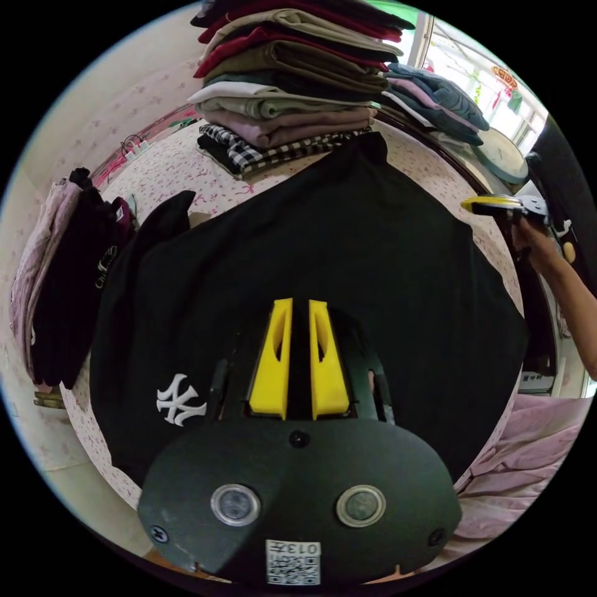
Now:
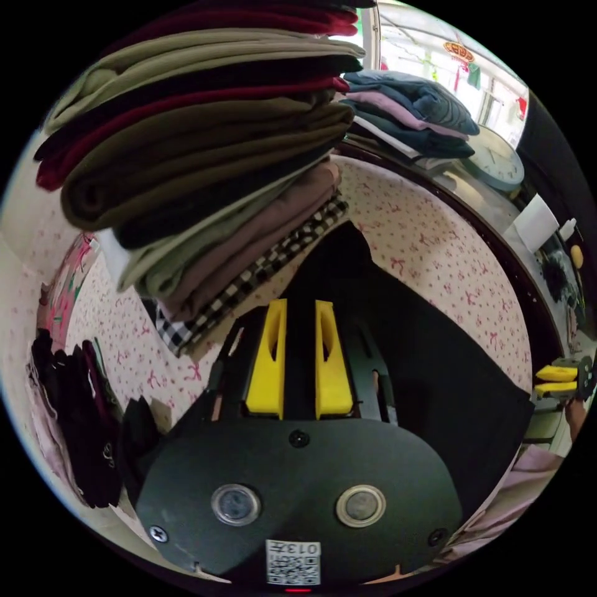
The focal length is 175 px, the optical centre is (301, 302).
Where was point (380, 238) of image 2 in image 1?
[396, 158]
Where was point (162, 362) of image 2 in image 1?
[216, 186]
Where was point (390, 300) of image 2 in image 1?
[401, 181]
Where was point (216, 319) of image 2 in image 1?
[278, 159]
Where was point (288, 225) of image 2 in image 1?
[339, 126]
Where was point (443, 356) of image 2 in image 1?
[440, 222]
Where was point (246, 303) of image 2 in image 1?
[300, 160]
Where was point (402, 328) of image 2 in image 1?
[409, 195]
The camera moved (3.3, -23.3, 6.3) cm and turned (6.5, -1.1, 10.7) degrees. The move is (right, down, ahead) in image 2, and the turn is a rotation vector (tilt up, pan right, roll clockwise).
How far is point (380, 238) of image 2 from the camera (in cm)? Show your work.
Same point in image 1: (396, 158)
Lens distortion: too large to triangulate
Estimated depth ≈ 26.5 cm
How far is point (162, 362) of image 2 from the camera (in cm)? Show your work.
Same point in image 1: (216, 186)
Lens distortion: too large to triangulate
Estimated depth ≈ 20.8 cm
